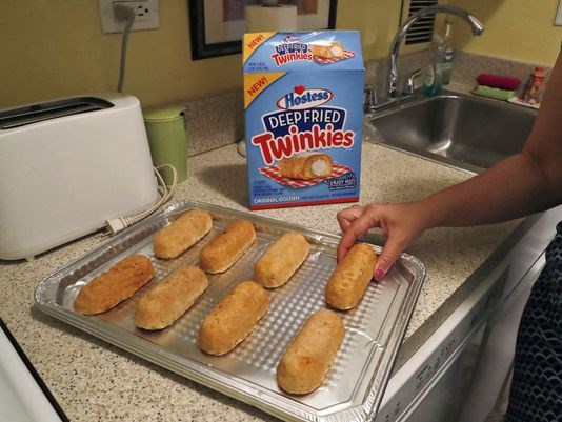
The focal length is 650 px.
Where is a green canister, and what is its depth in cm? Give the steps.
Pixel: (167, 139)
Endpoints: (162, 106), (178, 182)
Apparent size = sqrt((178 - 162)^2 + (182 - 106)^2) = 78 px
Real size ≈ 11.9 cm
Distance = focal length * real size / apparent size = 650 * 11.9 / 78 = 99.2 cm
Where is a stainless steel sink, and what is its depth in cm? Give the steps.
Pixel: (455, 129)
Endpoints: (366, 127), (528, 132)
Apparent size = sqrt((528 - 366)^2 + (132 - 127)^2) = 162 px
Real size ≈ 36.4 cm
Distance = focal length * real size / apparent size = 650 * 36.4 / 162 = 146.0 cm
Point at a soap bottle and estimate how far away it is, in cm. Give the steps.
Pixel: (445, 51)
Endpoints: (445, 20), (445, 84)
Apparent size = 84 - 20 = 64 px
Real size ≈ 15.1 cm
Distance = focal length * real size / apparent size = 650 * 15.1 / 64 = 153.4 cm
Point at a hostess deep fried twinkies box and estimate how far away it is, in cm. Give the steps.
Pixel: (302, 117)
Endpoints: (300, 203), (304, 33)
Apparent size = sqrt((304 - 300)^2 + (203 - 33)^2) = 170 px
Real size ≈ 24.2 cm
Distance = focal length * real size / apparent size = 650 * 24.2 / 170 = 92.5 cm
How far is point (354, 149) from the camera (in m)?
0.96
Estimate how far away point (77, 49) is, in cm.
95.6
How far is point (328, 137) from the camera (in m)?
0.94
